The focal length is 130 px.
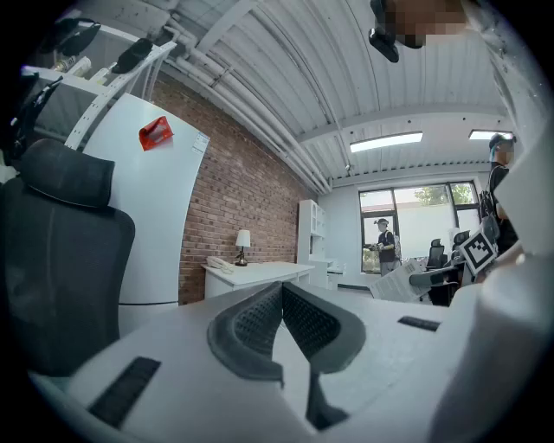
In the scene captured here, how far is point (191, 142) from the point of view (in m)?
0.51

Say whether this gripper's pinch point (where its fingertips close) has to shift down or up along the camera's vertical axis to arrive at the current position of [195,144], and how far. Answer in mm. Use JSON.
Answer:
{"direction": "up", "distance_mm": 428}

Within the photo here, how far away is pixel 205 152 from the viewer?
1.14m

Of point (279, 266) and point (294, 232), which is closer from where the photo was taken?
point (279, 266)

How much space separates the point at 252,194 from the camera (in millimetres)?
1654

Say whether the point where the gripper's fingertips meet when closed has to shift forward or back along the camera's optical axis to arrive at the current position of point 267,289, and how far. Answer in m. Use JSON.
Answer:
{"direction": "back", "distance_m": 0.018}

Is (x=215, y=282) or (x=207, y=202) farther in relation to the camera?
(x=207, y=202)

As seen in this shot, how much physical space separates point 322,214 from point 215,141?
254.1cm

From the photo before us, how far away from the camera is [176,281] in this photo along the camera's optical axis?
440 millimetres

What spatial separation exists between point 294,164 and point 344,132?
3.453ft

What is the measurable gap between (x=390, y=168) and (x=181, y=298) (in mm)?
4430

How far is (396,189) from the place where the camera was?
270.6 cm

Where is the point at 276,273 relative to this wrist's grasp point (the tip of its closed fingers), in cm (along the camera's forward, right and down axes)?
(99.5, -2.4, 42.4)

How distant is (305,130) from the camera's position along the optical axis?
6.376 feet

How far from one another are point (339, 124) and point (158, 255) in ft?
7.62

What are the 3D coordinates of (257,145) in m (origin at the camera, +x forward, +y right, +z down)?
(1.763, -0.307, -1.096)

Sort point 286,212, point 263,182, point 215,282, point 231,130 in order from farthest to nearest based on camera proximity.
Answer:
point 286,212 → point 263,182 → point 231,130 → point 215,282

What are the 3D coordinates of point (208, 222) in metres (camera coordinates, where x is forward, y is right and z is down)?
(1.166, -0.673, 0.027)

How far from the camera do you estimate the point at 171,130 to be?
0.42 metres

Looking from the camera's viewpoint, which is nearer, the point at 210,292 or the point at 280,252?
the point at 210,292

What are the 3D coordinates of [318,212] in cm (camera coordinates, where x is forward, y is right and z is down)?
(271.5, 84.6, -16.2)

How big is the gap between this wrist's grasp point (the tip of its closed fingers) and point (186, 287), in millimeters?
1277

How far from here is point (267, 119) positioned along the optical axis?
151.0cm

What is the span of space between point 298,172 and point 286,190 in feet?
2.19

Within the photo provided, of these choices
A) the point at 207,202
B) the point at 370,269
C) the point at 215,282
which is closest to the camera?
the point at 215,282

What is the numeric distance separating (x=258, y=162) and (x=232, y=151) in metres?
0.45

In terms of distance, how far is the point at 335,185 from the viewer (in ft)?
11.03
